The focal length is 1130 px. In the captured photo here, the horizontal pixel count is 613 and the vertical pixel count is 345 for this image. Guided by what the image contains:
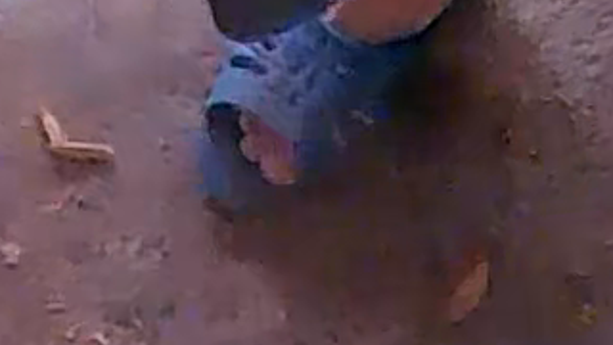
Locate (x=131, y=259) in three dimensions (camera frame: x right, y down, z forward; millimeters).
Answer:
(-88, 44, 587)

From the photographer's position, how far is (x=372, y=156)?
59.6 cm

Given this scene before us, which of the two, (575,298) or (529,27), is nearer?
(575,298)

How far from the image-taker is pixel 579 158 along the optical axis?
0.589 m

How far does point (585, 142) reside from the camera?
59.3 centimetres

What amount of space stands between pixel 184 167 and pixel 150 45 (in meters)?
0.087

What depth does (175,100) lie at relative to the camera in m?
0.627

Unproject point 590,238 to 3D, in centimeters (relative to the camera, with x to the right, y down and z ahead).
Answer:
(14.6, 3.4, 56.8)

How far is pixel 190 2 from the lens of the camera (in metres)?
0.658

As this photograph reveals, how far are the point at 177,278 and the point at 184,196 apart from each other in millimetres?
46

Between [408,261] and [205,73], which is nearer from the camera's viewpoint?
[408,261]

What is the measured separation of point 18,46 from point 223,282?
0.638ft

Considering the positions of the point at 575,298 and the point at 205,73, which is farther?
the point at 205,73

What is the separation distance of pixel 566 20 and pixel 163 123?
232mm

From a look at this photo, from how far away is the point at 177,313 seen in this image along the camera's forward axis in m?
0.567

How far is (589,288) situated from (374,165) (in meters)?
0.128

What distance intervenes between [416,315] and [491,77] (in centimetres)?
14.8

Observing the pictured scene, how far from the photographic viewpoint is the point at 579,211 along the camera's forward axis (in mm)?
576

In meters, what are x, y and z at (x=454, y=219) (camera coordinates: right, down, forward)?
(0.076, 0.024, 0.577)

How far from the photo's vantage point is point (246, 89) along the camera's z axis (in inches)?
23.81

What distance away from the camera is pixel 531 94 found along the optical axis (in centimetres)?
61.0
